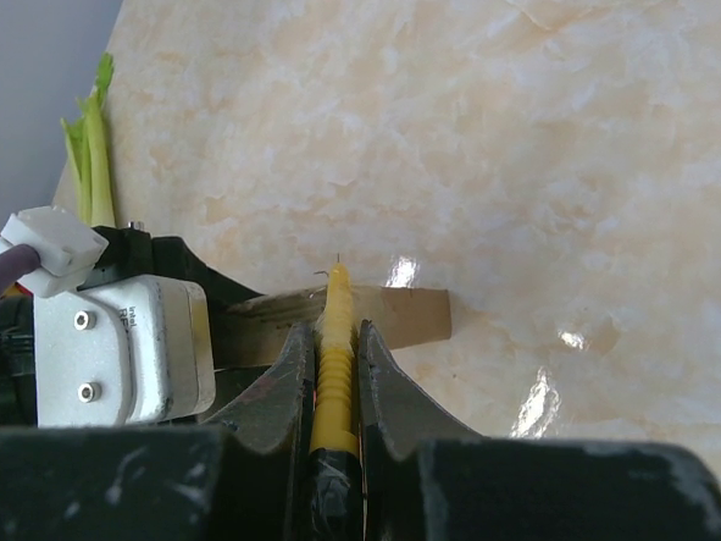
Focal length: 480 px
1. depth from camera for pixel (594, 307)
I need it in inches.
About 10.8in.
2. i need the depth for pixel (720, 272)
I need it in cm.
Pixel (720, 272) sits about 24.7cm away.
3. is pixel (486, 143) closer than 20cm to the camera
No
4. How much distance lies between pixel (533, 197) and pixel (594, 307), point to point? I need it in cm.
My estimate is 7.7cm.
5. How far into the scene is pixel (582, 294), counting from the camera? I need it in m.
It's 0.280m away.
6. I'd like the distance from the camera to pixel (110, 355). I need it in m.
0.127m.
